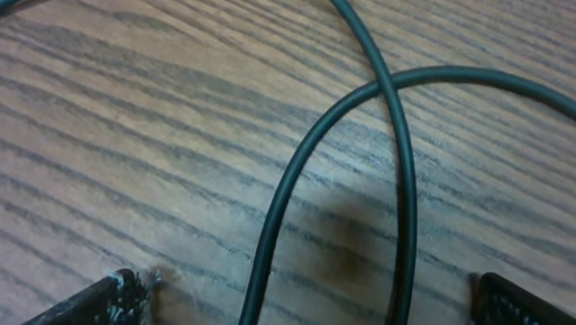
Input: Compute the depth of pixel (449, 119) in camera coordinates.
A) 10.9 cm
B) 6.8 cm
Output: A
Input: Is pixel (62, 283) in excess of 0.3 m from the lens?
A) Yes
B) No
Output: B
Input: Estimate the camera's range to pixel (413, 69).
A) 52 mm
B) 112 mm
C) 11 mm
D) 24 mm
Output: B
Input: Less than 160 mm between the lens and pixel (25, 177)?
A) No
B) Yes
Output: B
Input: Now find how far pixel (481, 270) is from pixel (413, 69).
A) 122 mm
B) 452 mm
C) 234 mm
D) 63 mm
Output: D
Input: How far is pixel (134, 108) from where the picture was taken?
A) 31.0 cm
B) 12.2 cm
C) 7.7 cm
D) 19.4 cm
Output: B
